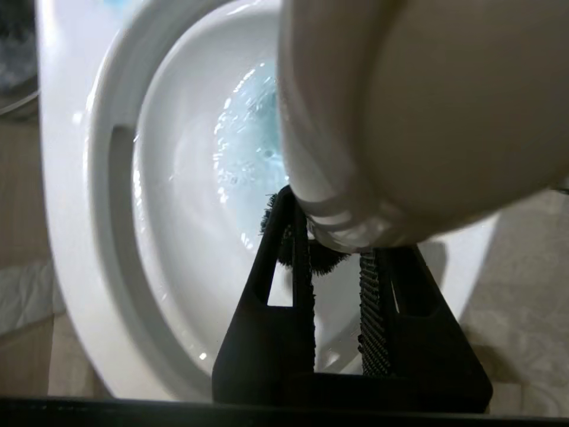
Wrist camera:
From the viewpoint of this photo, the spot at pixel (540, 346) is 683mm away.
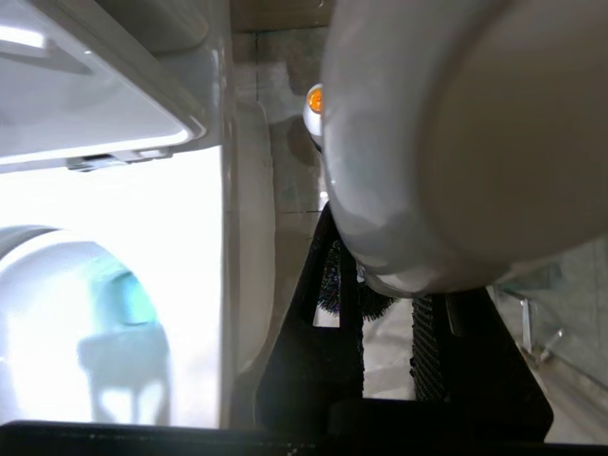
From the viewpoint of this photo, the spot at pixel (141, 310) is 593mm away.
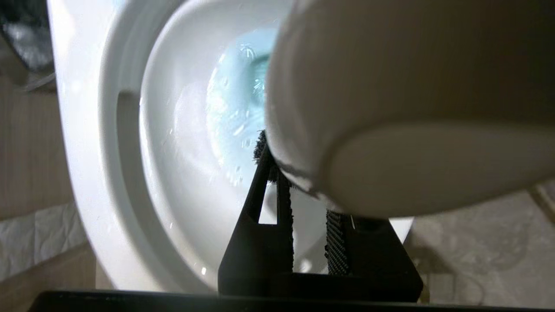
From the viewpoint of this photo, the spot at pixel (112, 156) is 296mm away.
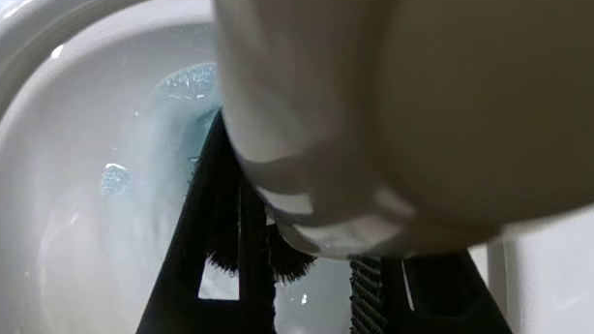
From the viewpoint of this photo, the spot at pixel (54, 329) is 384mm away.
